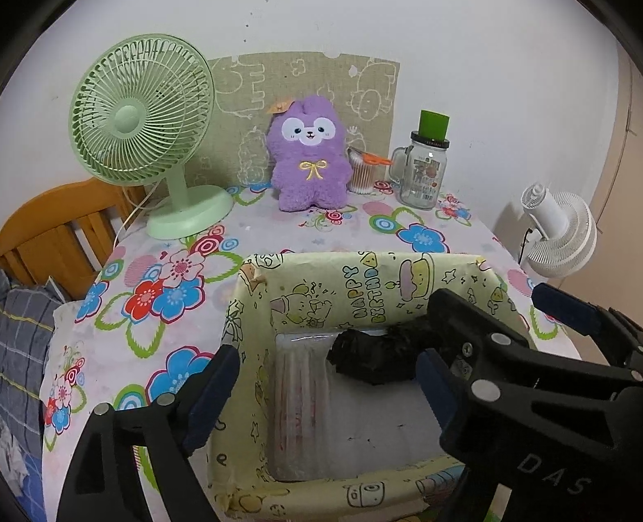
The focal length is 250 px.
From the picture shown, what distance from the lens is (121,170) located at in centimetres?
23.5

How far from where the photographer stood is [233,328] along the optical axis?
0.127m

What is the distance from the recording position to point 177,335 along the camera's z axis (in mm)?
225

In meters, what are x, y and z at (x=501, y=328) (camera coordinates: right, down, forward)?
(0.060, 0.021, 0.066)

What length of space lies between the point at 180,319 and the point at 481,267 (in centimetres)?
29.8

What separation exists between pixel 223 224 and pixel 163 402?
0.354 meters

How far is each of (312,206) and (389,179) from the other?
0.660ft

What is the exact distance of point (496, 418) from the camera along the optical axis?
0.037 metres

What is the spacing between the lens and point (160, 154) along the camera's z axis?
250mm

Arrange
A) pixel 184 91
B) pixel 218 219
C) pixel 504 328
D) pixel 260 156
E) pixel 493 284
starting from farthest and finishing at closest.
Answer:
pixel 260 156
pixel 218 219
pixel 184 91
pixel 493 284
pixel 504 328

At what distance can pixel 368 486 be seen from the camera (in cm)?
7.0

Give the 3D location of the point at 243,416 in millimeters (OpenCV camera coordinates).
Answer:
(-41, 79, 107)

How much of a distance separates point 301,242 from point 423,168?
0.252 m

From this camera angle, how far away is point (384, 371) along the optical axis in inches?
6.90

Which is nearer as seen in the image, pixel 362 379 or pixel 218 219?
pixel 362 379

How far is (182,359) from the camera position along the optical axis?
204 millimetres

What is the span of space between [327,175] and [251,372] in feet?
1.083

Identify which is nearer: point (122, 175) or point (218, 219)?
point (122, 175)

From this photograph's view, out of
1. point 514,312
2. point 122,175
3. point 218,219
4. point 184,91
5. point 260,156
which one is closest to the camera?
point 514,312

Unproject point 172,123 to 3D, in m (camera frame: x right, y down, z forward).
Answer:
(-0.175, -0.166, 0.228)

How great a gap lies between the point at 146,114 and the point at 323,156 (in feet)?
0.897

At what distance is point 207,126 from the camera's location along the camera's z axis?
0.270 m

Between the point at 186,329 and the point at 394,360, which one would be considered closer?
the point at 394,360
